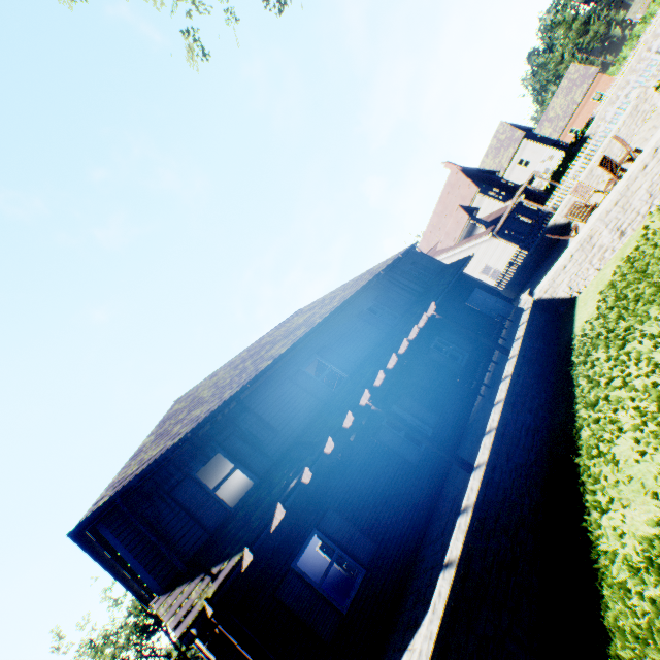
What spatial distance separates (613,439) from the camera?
4469 millimetres

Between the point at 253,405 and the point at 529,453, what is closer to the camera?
the point at 529,453

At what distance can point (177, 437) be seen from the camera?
9.56 meters

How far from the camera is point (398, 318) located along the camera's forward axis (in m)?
15.9

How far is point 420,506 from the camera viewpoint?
9602 mm

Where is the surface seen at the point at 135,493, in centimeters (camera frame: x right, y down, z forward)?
(-495, 416, 840)

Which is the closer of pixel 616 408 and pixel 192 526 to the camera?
pixel 616 408

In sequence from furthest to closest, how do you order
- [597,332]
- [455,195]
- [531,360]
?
1. [455,195]
2. [531,360]
3. [597,332]

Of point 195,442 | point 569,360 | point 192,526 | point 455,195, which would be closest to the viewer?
point 569,360

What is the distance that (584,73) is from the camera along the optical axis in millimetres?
52938

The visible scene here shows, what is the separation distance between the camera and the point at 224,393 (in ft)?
38.0

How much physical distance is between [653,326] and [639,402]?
54.4 inches

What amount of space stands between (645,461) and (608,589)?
4.72ft

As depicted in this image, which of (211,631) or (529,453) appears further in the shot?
(529,453)

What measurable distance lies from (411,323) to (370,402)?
23.2 feet

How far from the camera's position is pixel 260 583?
24.8 ft

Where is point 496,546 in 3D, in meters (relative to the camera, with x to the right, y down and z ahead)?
(2.20, 2.86, 4.37)

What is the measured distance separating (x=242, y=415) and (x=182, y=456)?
2.06m

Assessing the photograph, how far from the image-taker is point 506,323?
1694 cm

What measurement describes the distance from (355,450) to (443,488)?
2.87m

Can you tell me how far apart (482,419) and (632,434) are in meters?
6.52

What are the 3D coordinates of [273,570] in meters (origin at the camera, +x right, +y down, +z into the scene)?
(-1.33, 5.71, 7.82)

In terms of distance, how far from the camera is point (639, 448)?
3984 millimetres
